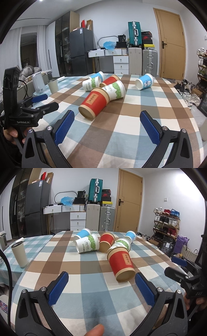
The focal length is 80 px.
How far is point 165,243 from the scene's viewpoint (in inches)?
56.18

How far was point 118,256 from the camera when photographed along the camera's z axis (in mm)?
239

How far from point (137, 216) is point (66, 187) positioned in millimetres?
2775

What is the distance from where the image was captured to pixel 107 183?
6.358ft

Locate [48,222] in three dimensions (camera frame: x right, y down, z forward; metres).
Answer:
(-1.510, -0.772, 1.789)

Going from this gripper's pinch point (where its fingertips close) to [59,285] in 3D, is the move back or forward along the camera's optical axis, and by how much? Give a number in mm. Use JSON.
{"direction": "back", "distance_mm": 53}

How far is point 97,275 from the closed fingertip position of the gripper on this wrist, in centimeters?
13.0

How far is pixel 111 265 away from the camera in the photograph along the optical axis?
9.94 inches

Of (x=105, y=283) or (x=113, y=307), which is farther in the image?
(x=105, y=283)

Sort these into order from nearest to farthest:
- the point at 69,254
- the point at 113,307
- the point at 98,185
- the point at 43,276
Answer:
1. the point at 113,307
2. the point at 43,276
3. the point at 69,254
4. the point at 98,185

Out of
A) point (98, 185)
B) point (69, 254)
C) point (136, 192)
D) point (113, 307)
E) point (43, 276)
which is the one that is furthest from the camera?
point (136, 192)

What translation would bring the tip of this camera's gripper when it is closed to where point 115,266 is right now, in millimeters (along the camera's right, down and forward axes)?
(40, 14, 100)

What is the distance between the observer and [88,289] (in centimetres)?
19.9

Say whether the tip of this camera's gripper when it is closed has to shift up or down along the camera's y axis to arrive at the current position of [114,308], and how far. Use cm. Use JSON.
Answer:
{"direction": "down", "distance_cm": 10.5}

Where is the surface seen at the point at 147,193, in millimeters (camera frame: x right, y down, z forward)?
(1885, -2338, 2229)

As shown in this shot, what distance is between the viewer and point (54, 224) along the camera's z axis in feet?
6.611

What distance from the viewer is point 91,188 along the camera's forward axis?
145.6cm

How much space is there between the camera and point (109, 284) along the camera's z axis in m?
0.219

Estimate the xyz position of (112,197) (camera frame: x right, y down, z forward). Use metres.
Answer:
(0.367, -1.767, 2.198)

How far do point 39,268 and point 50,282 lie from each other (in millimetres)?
92

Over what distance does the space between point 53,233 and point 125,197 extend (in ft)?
8.810

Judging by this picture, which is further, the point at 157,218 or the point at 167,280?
the point at 157,218

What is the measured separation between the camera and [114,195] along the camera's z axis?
2186 millimetres

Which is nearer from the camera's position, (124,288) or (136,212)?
(124,288)

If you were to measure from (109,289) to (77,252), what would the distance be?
0.230 metres

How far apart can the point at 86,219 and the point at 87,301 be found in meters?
1.777

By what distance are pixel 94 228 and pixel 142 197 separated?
2614mm
